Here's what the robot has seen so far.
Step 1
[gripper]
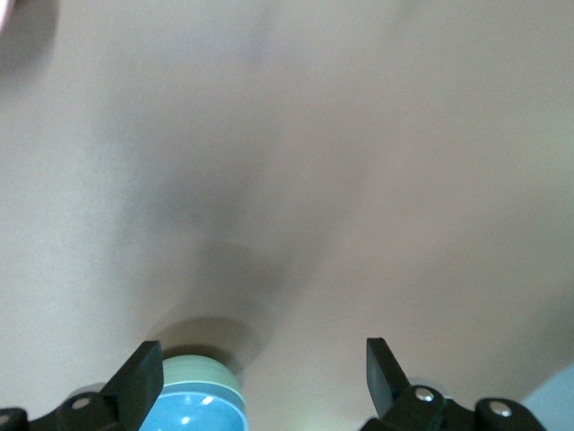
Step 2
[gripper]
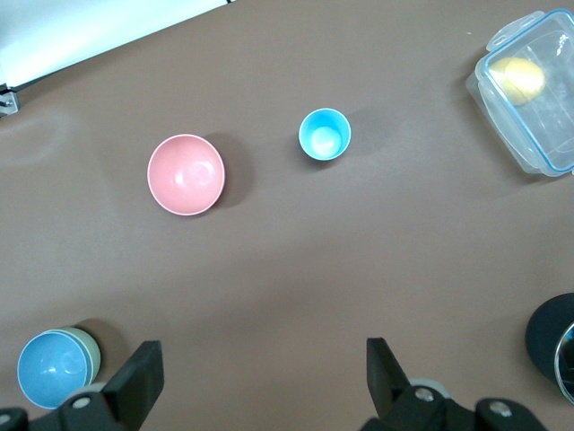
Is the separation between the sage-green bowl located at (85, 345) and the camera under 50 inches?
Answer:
yep
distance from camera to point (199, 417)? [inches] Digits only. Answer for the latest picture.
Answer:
26.0
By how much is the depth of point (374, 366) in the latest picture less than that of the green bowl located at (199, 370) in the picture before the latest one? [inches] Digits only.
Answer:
9.1
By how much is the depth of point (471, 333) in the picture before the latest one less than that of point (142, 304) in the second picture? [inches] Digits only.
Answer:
6.6
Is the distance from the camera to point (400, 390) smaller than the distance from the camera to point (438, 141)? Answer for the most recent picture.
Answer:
yep
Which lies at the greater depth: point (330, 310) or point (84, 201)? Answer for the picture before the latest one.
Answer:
point (330, 310)
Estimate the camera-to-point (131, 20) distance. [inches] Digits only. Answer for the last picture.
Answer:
24.1
